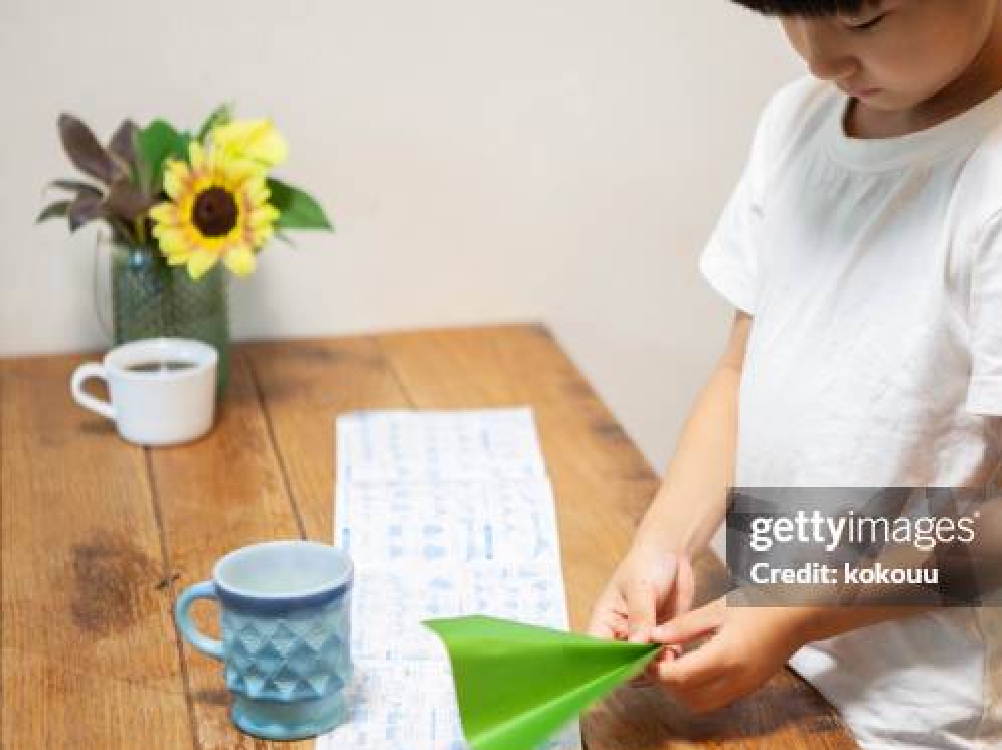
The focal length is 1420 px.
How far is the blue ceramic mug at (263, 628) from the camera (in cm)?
83.9
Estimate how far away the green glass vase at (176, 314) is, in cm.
132.1
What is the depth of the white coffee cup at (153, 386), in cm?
127.2
